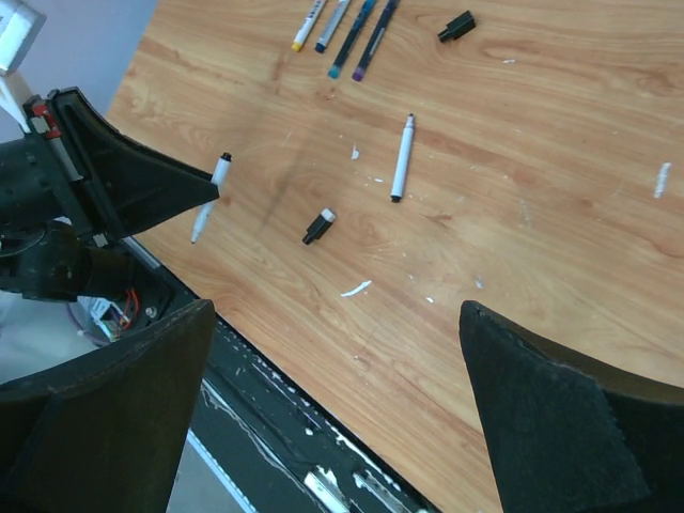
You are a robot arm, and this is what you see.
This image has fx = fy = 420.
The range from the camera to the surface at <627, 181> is 30 centimetres.
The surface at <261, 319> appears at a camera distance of 44 centimetres.
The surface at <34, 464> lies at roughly 6 centimetres from the camera.
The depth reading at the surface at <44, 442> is 6 centimetres.
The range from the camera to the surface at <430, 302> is 36 centimetres.
